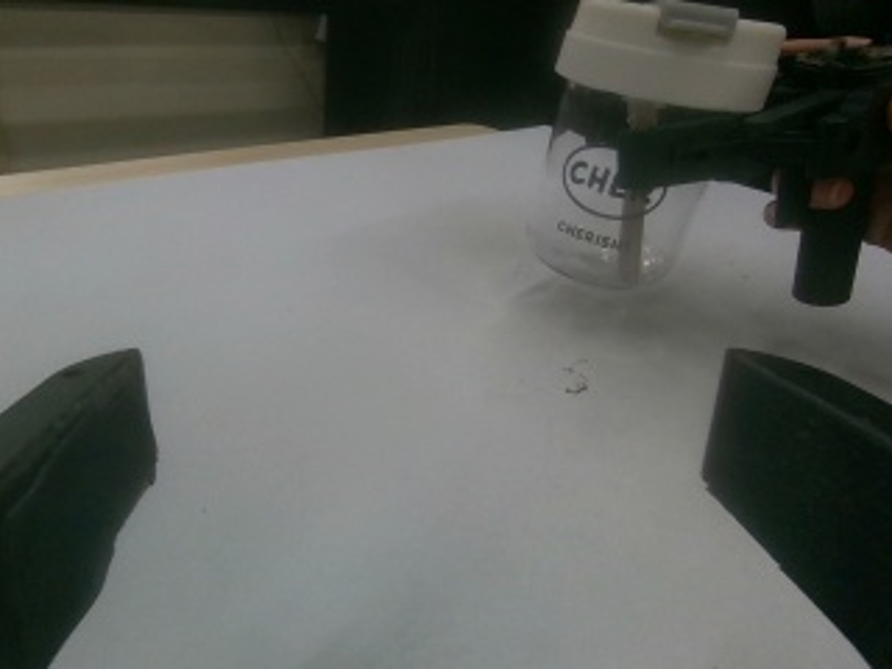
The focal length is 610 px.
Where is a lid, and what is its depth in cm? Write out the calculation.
Pixel: (670, 51)
Opposite edges: (566, 36), (776, 68)
Span in the image = sqrt((776 - 566)^2 + (68 - 36)^2) = 212 px
Physical span: about 7.8 cm
Distance = focal length * physical span / span in the image = 610 * 7.8 / 212 = 22.4 cm
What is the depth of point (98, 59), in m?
1.37
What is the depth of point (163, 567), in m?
0.16
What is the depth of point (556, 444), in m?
0.22
